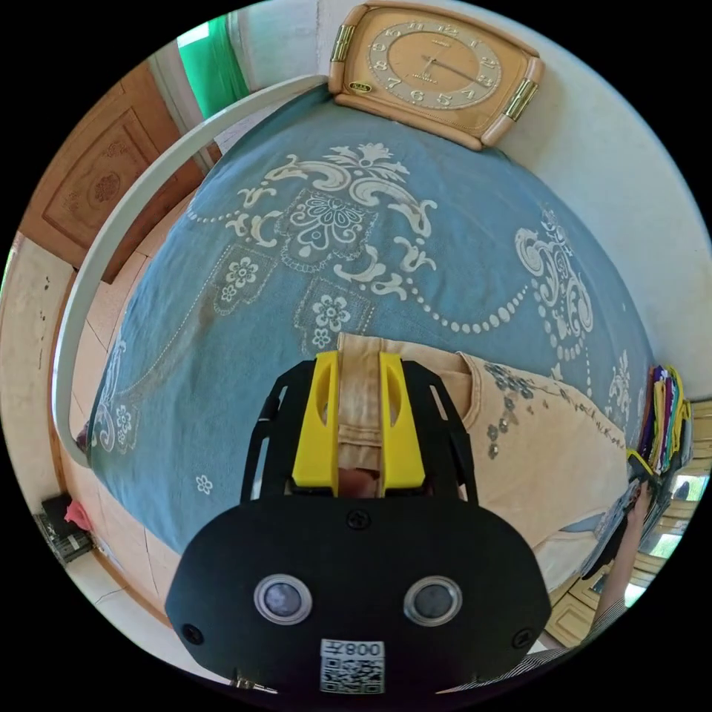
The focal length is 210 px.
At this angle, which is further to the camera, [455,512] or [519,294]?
[519,294]

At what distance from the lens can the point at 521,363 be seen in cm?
22.1

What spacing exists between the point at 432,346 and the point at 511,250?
215 millimetres

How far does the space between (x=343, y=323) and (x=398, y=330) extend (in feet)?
0.183

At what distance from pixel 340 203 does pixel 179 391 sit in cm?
29.2

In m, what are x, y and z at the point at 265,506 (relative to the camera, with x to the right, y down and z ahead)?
(-0.027, 0.042, 0.048)

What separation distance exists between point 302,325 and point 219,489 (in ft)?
0.665

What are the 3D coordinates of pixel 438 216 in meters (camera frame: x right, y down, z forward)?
(0.108, -0.195, 0.228)

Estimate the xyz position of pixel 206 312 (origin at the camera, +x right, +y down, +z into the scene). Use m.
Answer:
(-0.166, -0.054, 0.190)

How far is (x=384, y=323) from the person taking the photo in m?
0.209

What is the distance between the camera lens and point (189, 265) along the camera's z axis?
0.190m

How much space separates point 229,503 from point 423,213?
0.422 meters

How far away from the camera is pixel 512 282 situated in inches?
9.08

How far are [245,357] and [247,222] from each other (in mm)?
169

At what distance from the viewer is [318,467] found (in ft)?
0.212

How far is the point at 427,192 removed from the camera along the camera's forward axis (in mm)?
230

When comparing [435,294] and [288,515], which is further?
[435,294]

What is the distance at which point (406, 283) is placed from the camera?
0.705ft

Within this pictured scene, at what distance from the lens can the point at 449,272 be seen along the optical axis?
0.727 feet

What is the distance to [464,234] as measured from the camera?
22.9cm
